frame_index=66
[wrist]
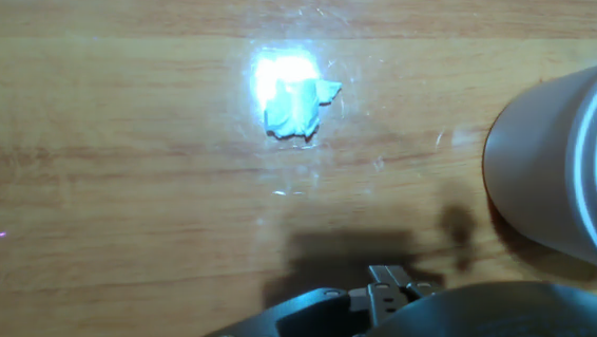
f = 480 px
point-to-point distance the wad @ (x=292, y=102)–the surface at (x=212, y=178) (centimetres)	8.5
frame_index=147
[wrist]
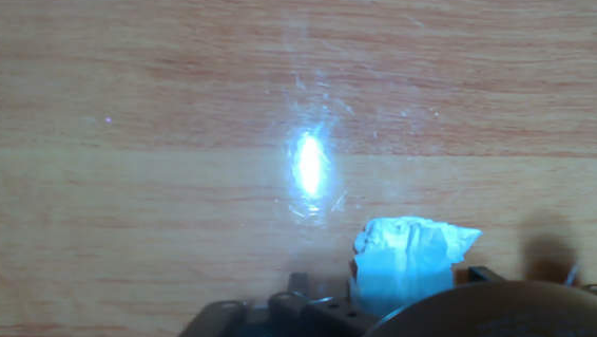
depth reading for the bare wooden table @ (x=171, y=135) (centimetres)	23.3
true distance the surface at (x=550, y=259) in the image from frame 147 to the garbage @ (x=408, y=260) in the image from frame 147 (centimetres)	7.2
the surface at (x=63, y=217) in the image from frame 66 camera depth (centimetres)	36.8
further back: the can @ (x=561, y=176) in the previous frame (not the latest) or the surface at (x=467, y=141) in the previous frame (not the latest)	surface at (x=467, y=141) in the previous frame (not the latest)
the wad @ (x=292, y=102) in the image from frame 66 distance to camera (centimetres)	36.0
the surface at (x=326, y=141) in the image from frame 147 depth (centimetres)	23.0
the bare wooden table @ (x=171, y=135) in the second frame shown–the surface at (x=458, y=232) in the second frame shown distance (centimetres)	14.2
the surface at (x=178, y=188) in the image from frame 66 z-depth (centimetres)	36.8
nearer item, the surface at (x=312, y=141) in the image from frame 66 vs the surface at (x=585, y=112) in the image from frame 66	surface at (x=585, y=112) in the image from frame 66
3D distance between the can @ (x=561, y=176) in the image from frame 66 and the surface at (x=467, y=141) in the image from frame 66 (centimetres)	12.0
